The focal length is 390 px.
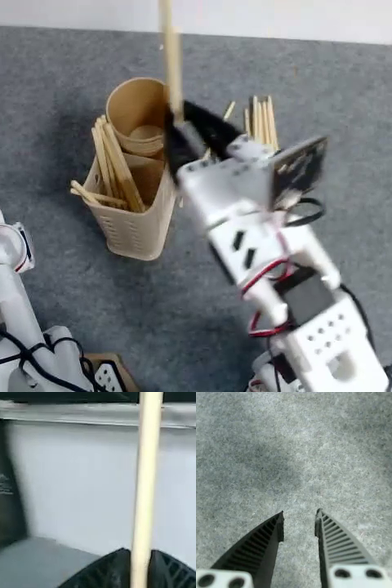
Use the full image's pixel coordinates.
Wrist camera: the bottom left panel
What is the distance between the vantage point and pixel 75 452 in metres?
0.68

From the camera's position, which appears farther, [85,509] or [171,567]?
[85,509]

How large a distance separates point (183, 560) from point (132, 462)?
166 millimetres

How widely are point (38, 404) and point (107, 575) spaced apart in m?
0.58

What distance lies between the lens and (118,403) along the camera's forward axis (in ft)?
1.77

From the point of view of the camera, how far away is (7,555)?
29.91 inches

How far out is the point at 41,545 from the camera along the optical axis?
30.69 inches

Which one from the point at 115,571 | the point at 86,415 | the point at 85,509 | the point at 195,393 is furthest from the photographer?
the point at 85,509

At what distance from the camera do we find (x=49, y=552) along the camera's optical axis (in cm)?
74.6

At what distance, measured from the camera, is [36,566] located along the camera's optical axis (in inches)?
27.58

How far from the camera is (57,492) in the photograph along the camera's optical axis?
2.453ft

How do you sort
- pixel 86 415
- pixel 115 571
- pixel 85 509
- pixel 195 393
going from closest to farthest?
pixel 115 571, pixel 195 393, pixel 86 415, pixel 85 509

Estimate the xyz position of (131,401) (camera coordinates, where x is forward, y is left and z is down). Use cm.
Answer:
(52.2, -4.4, -11.7)

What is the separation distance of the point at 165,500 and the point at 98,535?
0.583ft

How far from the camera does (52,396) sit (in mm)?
630

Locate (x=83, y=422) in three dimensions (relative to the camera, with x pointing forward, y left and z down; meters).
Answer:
(0.596, 0.021, -0.100)

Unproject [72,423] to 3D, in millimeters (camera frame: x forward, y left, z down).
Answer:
(660, 41, -109)

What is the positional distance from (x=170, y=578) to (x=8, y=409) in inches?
25.98

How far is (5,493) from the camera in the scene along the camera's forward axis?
2.614 feet

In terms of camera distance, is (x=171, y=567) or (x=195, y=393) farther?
(x=195, y=393)

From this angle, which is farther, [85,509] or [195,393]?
[85,509]

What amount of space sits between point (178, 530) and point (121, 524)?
116mm

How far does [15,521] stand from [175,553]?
36.1cm
